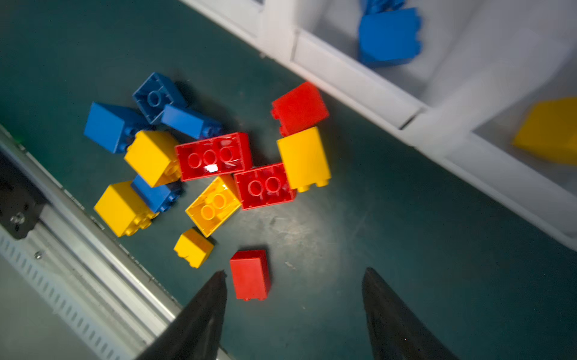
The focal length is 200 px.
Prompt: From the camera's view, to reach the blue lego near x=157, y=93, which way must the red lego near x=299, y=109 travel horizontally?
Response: left

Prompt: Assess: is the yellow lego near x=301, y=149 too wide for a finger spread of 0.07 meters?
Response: Nope

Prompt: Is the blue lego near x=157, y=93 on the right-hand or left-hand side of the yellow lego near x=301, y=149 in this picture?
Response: left

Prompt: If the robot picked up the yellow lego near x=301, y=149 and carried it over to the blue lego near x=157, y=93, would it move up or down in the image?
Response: up

